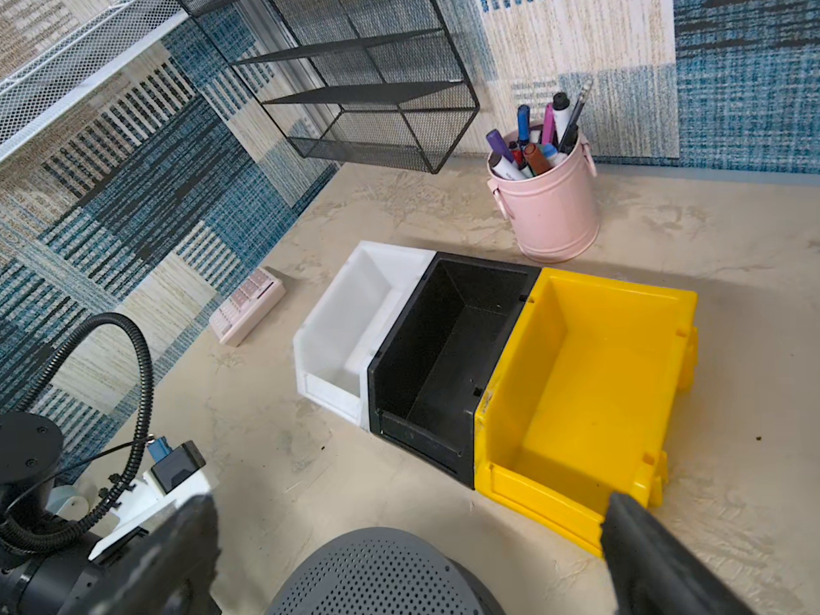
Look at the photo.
**Question:** Gripper needs to go left or right to reach the reel at (386, 601)?
**Answer:** Measured against the claw, the reel at (386, 601) lies left.

**Question:** The bins at (468, 354): still ahead of the fingertips after they advance 6 inches in the direction they face? Reply YES or NO.
**Answer:** YES

**Question:** How far does the arm still need to advance before the fingertips are even with the reel at (386, 601) (inches)? Roughly is fine.
**Answer:** The approach-axis offset between the TCP and the reel at (386, 601) is 5 inches.

